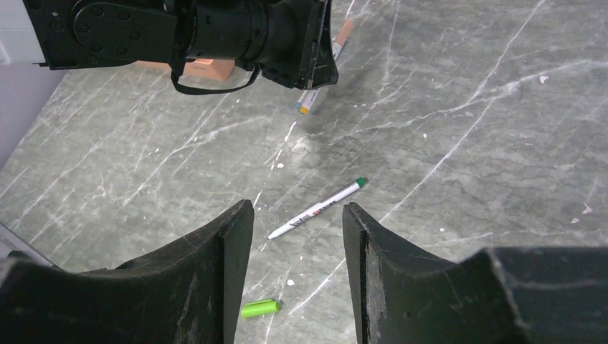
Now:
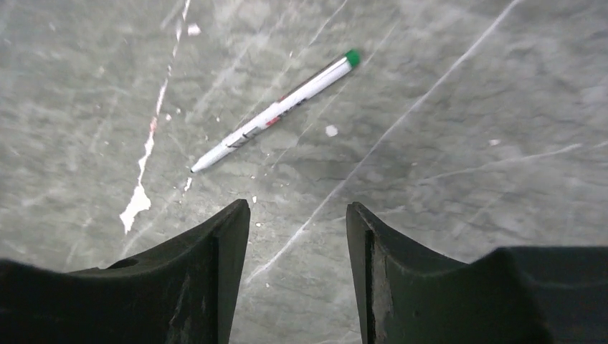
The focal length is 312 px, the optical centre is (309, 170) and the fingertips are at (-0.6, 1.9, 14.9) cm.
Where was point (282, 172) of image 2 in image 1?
[318, 242]
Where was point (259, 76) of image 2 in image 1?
[311, 189]
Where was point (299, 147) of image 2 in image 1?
[330, 228]
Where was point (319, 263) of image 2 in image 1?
[337, 302]
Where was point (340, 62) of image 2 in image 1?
[354, 183]
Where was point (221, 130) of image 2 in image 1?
[287, 217]
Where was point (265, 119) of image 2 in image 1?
[312, 210]
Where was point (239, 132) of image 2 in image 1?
[297, 217]
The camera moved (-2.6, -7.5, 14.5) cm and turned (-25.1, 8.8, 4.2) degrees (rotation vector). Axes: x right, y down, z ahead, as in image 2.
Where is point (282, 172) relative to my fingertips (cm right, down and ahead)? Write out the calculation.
In image 1: (318, 242)
Lens distortion: small
Without the rotation = (318, 242) rotated by (25.1, -8.8, -4.2) degrees = (269, 104)
Disparity in y = 104 - 172 = -68 px
Pixels from centre = 104 - 170 = -66 px
Depth = (focal length · move down - pixels from centre · move ahead) / disparity = (312 · (-7.5) - (-66) · 14.5) / (-68) = (-2340 - (-957)) / (-68) = -1383 / (-68) = 20.3 cm
Right of the camera = (x - centre x) · depth / focal length = (282 - 309) · 20.3 / 312 = -1.8 cm
Down from the camera = (y - centre y) · depth / focal length = (172 - 170) · 20.3 / 312 = 0.1 cm
Offset = (right, down, depth) - fingertips = (-1.8, 0.1, 20.3) - (-0.6, 1.9, 14.9) = (-1.2, -1.8, 5.4) cm
If I closed now, would that point be between the fingertips? no
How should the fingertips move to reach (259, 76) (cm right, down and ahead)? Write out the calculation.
In image 1: (311, 189)
Lens distortion: small
Without the rotation = (311, 189) rotated by (25.1, -8.8, -4.2) degrees = (256, 47)
Disparity in y = 47 - 76 = -29 px
Pixels from centre = 47 - 170 = -123 px
Depth = (focal length · move down - pixels from centre · move ahead) / disparity = (312 · (-7.5) - (-123) · 14.5) / (-29) = (-2340 - (-1783.5)) / (-29) = -556.5 / (-29) = 19.2 cm
Right of the camera = (x - centre x) · depth / focal length = (259 - 309) · 19.2 / 312 = -3.1 cm
Down from the camera = (y - centre y) · depth / focal length = (76 - 170) · 19.2 / 312 = -5.8 cm
Offset = (right, down, depth) - fingertips = (-3.1, -5.8, 19.2) - (-0.6, 1.9, 14.9) = (-2.5, -7.7, 4.3) cm
If I closed now, would that point be between the fingertips? no
